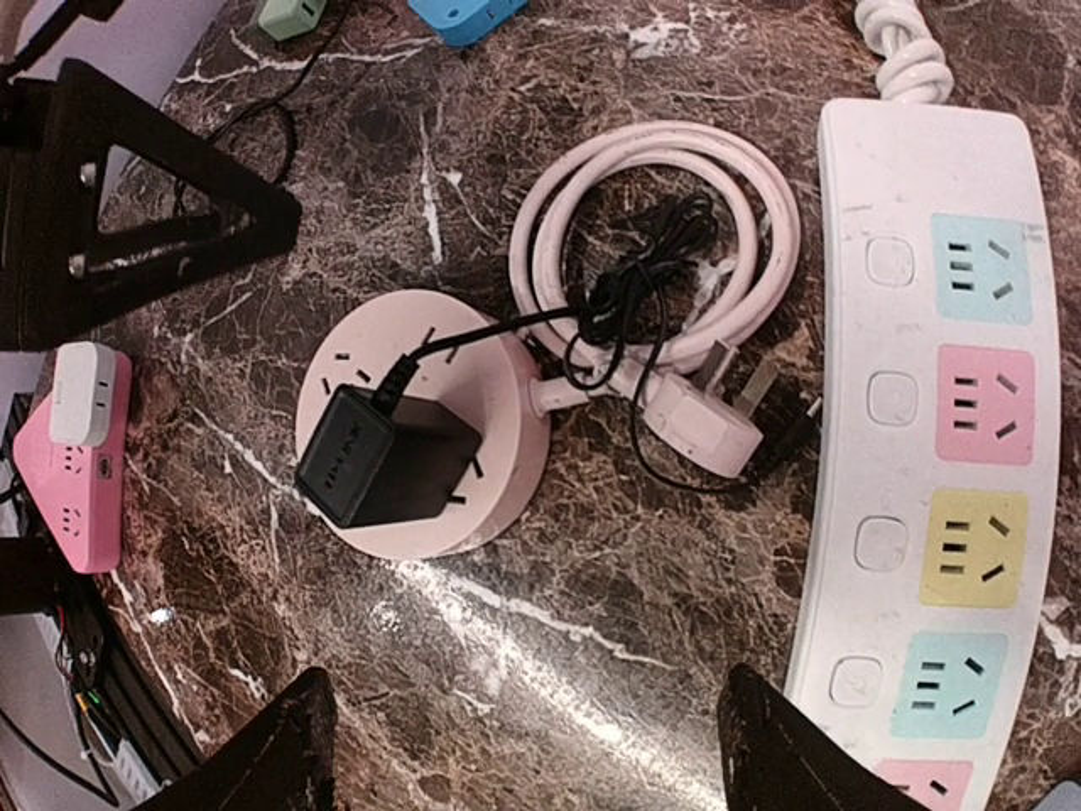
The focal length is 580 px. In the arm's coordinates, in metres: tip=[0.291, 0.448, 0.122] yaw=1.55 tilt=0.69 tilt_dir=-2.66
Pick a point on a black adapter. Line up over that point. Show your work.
Black adapter: pixel (369, 468)
Spot straight below the gripper: (642, 595)
Offset right in the picture ≈ -0.058 m
Offset up in the picture ≈ 0.043 m
Picture right, in the arm's axes = (cos(yaw), sin(yaw)) = (cos(1.55), sin(1.55)) = (0.021, 1.000)
Picture up, in the arm's axes = (-sin(yaw), cos(yaw)) = (-1.000, 0.021)
Move = offset right × picture right + offset up × picture up = -0.058 × (0.021, 1.000) + 0.043 × (-1.000, 0.021) = (-0.044, -0.057) m
Target = tip + move = (0.291, 0.448) + (-0.044, -0.057) = (0.247, 0.391) m
Length of the move = √((-0.044)² + (-0.057)²) = 0.072 m
Already lined up (within 0.02 m)? 0.072 ≥ 0.02, so no
